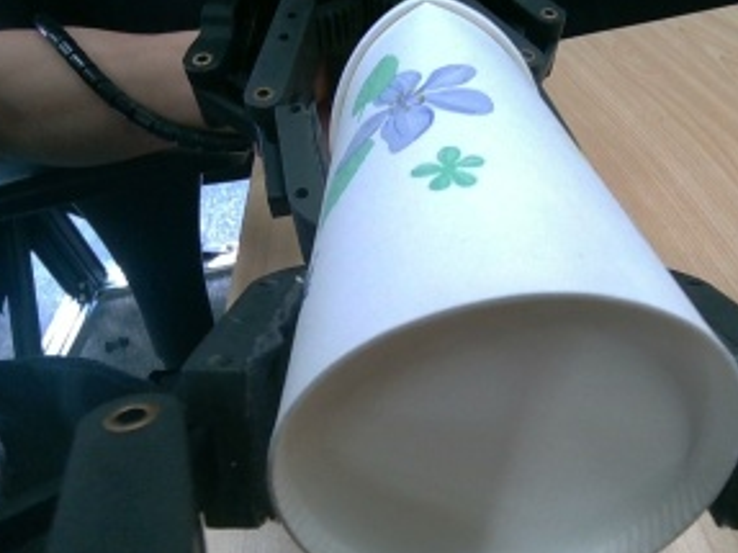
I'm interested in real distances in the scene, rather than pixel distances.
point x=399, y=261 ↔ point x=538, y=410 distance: 2.5 centimeters
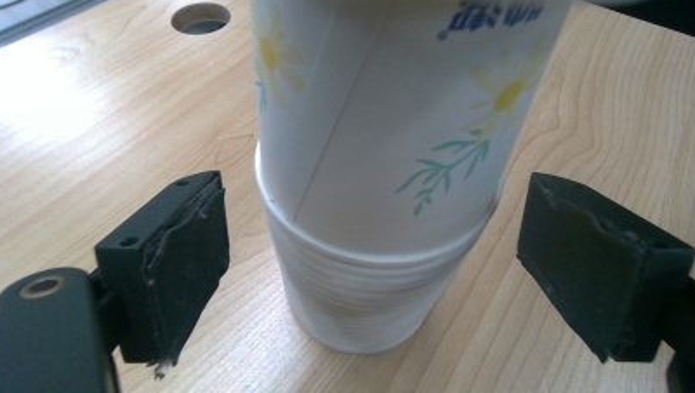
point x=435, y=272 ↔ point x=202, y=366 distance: 12.3 centimeters
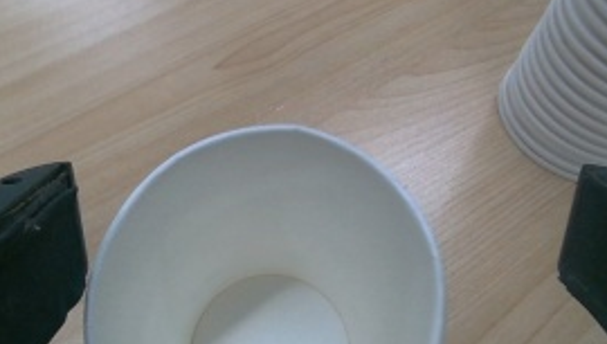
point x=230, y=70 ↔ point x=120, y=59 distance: 5.3 centimeters
